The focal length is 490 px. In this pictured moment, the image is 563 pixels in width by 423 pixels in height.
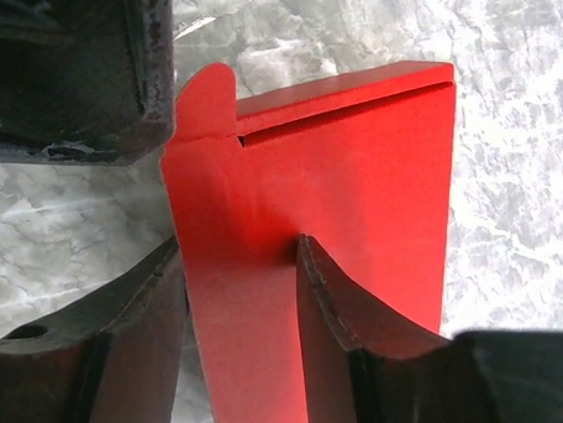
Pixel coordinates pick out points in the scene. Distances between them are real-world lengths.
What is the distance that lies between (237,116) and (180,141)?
0.02 m

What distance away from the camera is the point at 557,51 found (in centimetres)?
21.8

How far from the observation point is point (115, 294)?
9.4 cm

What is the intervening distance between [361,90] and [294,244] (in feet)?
0.17

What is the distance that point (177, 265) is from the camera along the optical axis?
0.12 metres

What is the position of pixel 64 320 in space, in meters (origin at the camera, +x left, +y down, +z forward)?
(0.036, 0.018, 0.080)

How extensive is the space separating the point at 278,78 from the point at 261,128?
32 millimetres

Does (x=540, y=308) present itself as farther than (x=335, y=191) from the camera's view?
Yes

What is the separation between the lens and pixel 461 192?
223 millimetres

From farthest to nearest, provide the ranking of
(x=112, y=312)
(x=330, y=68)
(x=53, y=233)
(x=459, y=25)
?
1. (x=459, y=25)
2. (x=330, y=68)
3. (x=53, y=233)
4. (x=112, y=312)

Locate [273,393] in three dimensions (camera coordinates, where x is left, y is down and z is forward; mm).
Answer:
(3, 66, 180)

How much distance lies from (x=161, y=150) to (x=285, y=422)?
4.56 inches

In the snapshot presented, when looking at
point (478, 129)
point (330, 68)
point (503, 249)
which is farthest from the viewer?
point (503, 249)

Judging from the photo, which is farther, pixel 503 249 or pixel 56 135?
pixel 503 249

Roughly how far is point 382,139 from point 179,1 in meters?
0.07

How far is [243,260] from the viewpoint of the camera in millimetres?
147

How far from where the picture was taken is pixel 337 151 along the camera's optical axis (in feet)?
0.49

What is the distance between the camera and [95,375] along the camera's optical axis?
0.06 metres

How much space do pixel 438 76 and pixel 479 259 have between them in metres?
0.12

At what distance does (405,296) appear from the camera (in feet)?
0.65

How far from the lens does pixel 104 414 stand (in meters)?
0.07

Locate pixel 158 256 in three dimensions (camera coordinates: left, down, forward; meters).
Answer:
(0.030, 0.011, 0.119)
